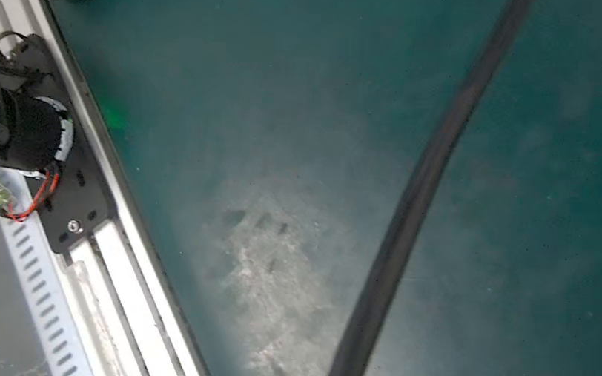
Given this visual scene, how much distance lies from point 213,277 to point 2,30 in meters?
0.353

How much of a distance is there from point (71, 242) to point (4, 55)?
0.216 m

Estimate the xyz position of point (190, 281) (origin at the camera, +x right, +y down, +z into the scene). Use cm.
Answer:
(-9.3, 7.2, 42.3)

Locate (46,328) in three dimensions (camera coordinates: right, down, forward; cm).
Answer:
(-23.5, 12.0, 46.0)

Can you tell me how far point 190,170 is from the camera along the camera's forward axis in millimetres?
435

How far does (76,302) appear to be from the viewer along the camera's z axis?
1.479 ft

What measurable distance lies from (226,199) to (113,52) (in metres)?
0.187

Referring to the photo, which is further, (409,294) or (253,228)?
(253,228)

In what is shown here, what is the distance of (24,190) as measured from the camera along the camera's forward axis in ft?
1.554

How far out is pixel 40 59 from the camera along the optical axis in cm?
48.7

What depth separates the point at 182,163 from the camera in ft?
1.439

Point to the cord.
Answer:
(447, 128)

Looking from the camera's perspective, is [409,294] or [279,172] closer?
[409,294]

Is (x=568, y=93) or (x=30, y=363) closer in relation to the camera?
(x=568, y=93)

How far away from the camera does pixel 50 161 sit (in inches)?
17.65

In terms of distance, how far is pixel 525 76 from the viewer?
358mm

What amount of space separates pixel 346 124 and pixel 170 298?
0.661 ft

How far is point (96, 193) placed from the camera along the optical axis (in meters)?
0.448
